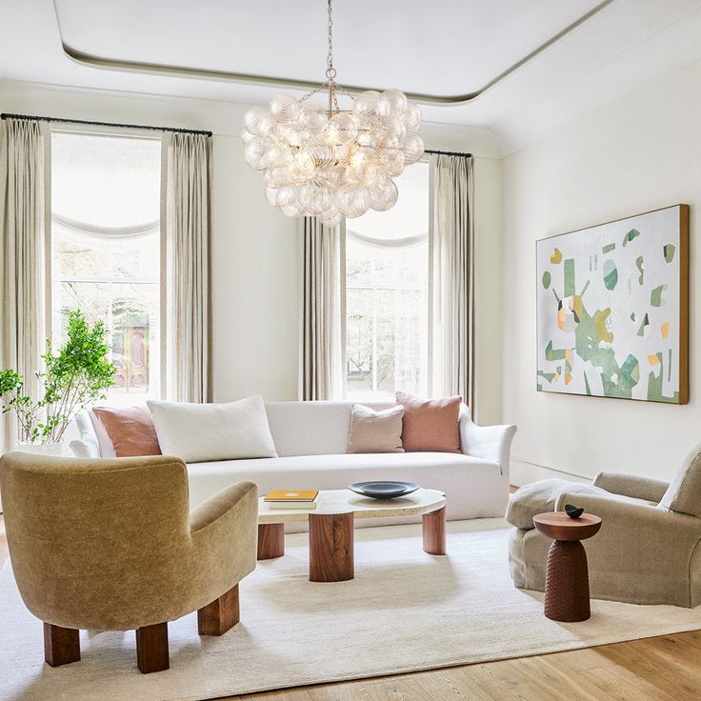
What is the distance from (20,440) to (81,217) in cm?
172

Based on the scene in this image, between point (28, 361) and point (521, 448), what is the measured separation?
391 cm

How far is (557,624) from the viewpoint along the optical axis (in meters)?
2.99

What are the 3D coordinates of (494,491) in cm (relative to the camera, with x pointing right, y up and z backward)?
(97, -95, -489)

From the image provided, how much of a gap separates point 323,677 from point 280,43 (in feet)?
12.3

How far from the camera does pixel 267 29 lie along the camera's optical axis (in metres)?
4.41

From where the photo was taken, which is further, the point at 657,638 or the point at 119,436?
the point at 119,436

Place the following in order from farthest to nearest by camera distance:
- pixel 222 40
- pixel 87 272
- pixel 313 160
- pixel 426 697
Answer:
pixel 87 272
pixel 222 40
pixel 313 160
pixel 426 697

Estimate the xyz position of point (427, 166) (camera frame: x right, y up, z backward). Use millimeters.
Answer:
(664, 1597, -6332)

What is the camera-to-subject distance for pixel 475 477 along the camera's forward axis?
4859 mm

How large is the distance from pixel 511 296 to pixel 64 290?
3.66m

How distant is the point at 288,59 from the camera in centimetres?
490

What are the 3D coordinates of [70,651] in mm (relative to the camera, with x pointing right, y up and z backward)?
(-1015, -1094, -2652)

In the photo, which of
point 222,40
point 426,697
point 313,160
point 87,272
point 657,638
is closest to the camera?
point 426,697

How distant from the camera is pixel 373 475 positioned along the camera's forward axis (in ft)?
15.4

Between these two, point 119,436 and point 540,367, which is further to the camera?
point 540,367

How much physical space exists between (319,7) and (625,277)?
2566mm

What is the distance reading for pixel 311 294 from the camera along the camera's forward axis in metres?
5.84

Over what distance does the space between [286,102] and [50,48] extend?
195 centimetres

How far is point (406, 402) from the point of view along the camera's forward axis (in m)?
5.49

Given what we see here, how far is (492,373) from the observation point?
21.2ft

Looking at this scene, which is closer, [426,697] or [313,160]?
[426,697]

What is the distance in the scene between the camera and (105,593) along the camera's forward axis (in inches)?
94.5
